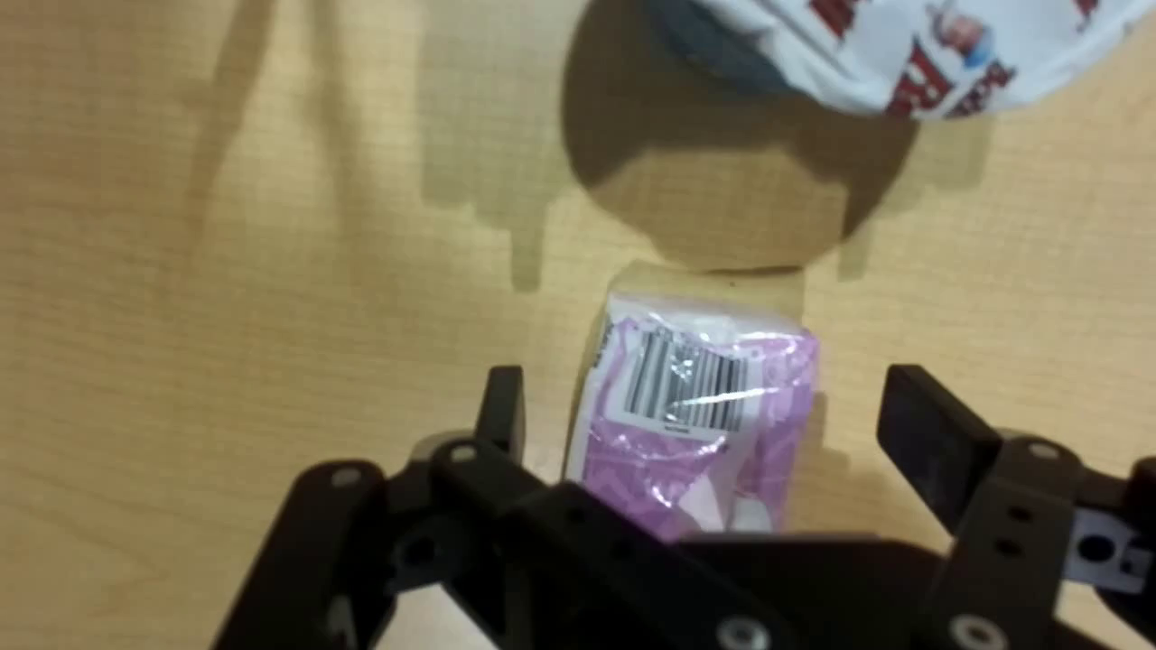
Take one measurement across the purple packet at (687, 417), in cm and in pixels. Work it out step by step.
Actual span ≈ 6.1 cm
Edge pixels: (583, 389), (797, 447)
Span in pixels = √((797 - 583)² + (447 - 389)²) = 222 px
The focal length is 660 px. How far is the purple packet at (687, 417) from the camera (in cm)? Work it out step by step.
Distance = focal length · actual span / span in pixels = 660 · 6.1 / 222 = 18.1 cm
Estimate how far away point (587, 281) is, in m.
0.194
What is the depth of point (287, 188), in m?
0.183
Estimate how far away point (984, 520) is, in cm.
9.1
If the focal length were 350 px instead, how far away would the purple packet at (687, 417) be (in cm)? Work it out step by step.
Distance = focal length · actual span / span in pixels = 350 · 6.1 / 222 = 9.6 cm
